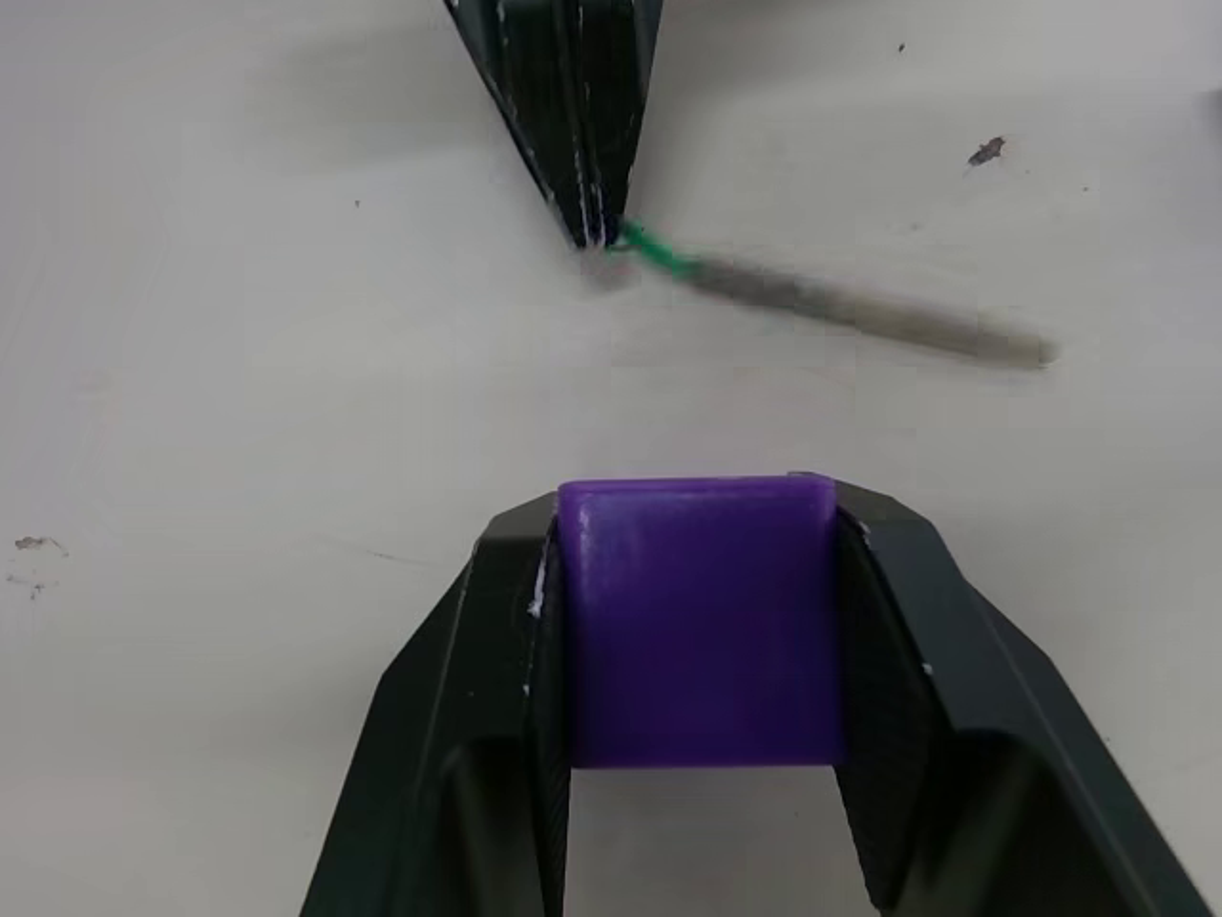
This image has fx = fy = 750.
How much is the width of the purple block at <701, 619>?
2.8 centimeters
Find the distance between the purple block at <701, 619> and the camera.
7.7 centimeters
